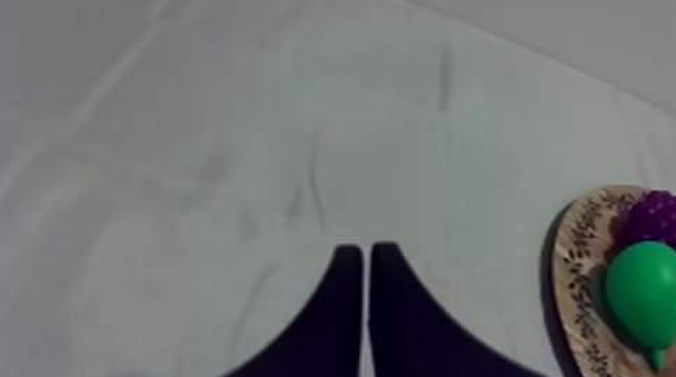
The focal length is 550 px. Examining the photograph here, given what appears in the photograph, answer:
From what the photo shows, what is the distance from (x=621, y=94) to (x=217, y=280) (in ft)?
1.88

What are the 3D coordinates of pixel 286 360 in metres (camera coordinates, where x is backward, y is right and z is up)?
(-0.078, -0.008, -0.026)

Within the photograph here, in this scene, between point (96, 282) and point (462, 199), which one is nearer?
point (96, 282)

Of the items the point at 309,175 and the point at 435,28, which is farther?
the point at 435,28

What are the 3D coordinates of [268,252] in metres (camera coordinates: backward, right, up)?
(-0.347, -0.045, -0.041)

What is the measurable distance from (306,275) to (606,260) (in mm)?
238

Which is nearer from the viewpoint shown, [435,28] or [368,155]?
[368,155]

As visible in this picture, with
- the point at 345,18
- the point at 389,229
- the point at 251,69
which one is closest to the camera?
the point at 389,229

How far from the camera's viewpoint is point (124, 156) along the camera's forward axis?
0.38 metres

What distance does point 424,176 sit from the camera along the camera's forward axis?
1.408ft

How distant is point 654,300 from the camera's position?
31.6cm

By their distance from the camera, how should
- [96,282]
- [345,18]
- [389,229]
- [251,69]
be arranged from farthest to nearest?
[345,18]
[251,69]
[389,229]
[96,282]

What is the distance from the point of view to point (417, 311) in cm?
9.2

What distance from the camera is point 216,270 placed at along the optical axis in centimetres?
33.0

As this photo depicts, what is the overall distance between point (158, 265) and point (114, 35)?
25.9 centimetres

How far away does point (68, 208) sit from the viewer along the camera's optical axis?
334 millimetres

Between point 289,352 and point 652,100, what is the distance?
726mm

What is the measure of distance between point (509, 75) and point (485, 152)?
0.16 meters

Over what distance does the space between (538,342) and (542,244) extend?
0.09 meters

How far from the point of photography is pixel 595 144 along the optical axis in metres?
0.53

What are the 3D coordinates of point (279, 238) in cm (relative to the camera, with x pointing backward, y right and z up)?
(-35.6, -3.8, -3.3)

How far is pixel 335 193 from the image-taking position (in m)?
0.40

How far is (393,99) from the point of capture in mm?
492
